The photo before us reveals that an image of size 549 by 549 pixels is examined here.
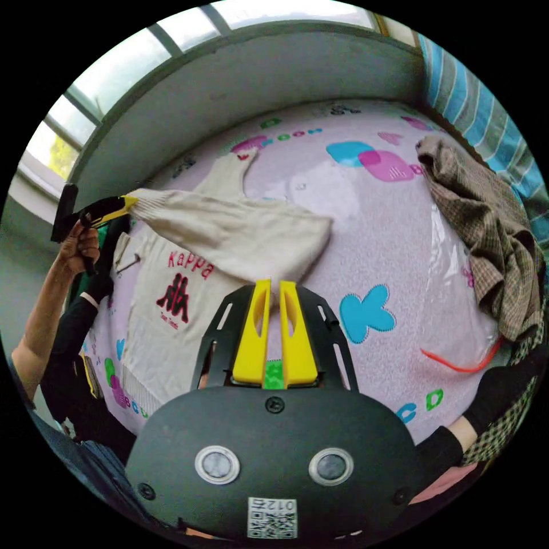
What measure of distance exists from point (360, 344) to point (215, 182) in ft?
1.51

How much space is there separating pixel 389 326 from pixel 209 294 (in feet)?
0.96

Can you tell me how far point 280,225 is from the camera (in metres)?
0.25

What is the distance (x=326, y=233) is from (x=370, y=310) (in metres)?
0.13

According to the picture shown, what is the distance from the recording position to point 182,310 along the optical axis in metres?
0.28

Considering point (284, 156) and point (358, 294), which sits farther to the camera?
point (284, 156)

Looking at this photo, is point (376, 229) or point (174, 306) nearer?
point (376, 229)

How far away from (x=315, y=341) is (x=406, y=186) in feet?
1.19

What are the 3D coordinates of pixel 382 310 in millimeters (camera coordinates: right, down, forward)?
(149, 44, 192)

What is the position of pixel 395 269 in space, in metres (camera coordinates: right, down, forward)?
(0.180, -0.015, 0.201)

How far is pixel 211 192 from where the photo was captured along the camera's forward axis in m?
0.34

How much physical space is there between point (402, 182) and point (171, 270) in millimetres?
533

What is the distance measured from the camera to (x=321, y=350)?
2.66 inches

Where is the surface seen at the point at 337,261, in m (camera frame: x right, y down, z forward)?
(0.092, -0.026, 0.228)

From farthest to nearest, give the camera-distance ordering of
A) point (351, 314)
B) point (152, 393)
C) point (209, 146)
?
point (209, 146)
point (152, 393)
point (351, 314)

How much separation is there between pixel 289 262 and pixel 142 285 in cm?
39.6

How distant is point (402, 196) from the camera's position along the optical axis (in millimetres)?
224

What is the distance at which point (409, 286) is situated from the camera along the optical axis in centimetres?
18.9

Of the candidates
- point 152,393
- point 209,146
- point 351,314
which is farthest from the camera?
point 209,146

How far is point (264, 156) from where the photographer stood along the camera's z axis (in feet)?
1.13

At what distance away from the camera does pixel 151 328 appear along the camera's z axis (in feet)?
0.97

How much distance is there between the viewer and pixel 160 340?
0.28 metres
